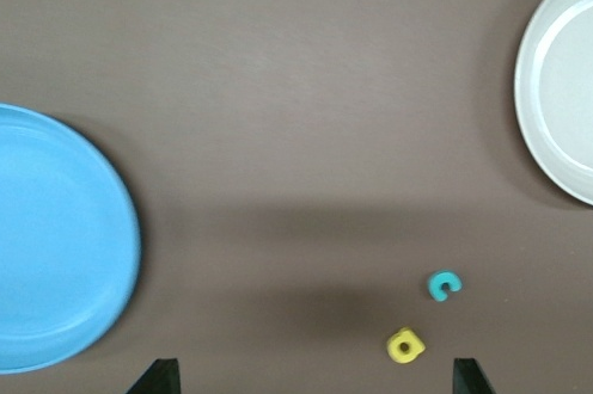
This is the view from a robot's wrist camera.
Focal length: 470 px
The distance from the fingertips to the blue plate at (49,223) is 29 centimeters.
